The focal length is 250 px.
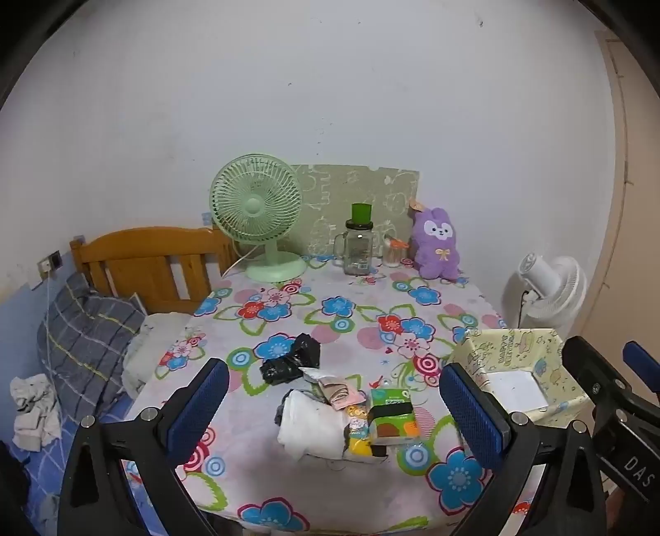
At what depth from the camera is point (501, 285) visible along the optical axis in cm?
84.2

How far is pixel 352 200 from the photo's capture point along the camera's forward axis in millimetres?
717

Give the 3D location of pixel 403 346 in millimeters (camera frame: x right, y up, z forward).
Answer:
(126, -104, 435)

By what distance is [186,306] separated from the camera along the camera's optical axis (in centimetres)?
85.7

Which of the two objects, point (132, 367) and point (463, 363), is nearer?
point (463, 363)

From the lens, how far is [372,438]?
0.788 feet

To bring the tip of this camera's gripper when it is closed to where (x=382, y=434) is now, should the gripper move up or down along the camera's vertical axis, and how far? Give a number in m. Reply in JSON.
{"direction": "down", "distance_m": 0.122}

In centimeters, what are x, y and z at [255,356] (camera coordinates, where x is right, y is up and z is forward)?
(-13.2, -11.6, 40.9)

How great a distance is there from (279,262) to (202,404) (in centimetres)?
62.4

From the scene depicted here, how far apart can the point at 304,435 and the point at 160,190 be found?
0.86 metres

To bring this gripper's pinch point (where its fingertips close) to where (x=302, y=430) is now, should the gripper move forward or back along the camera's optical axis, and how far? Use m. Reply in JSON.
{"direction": "forward", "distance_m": 0.109}

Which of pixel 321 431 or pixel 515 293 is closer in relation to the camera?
pixel 321 431

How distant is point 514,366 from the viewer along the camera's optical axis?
333 millimetres

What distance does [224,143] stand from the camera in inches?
24.44

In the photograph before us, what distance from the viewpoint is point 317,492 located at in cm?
21.4

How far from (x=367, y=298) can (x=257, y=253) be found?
1.345ft

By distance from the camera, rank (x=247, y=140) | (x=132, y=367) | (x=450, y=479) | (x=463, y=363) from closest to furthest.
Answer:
(x=450, y=479) → (x=463, y=363) → (x=132, y=367) → (x=247, y=140)

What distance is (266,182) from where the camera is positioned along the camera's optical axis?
48.0cm

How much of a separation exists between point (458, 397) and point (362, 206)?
1.881 ft

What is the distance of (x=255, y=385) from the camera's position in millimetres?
353

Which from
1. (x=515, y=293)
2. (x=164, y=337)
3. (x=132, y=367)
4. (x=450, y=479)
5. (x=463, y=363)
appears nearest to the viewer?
(x=450, y=479)

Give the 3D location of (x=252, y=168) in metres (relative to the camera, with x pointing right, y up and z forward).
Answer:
(-0.166, 0.248, 0.467)

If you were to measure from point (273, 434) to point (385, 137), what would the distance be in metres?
0.74

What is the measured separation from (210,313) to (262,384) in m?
0.24

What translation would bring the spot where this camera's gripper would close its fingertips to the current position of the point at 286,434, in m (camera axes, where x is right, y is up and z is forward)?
(-0.049, -0.119, 0.102)

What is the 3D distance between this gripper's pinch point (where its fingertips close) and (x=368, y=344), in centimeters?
32.5

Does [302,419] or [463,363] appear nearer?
[302,419]
